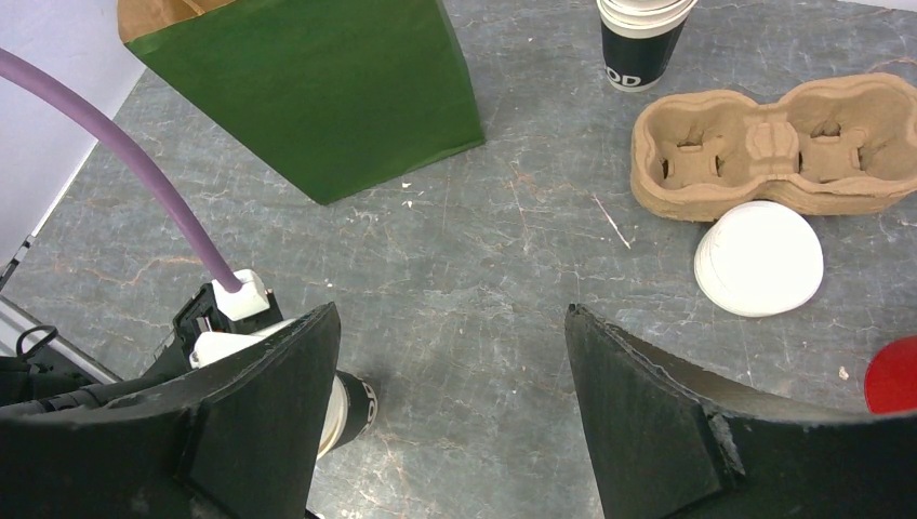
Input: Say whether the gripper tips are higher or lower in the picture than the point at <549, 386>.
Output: higher
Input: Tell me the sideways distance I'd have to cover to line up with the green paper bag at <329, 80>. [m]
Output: left: 0.103 m
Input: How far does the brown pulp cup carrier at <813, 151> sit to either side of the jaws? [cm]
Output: right: 31.4 cm
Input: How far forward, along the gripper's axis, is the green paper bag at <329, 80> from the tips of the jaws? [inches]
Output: 10.9 in
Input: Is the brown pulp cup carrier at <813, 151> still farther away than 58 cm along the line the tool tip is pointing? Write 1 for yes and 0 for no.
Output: 0
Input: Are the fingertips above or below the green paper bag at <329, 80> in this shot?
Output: below
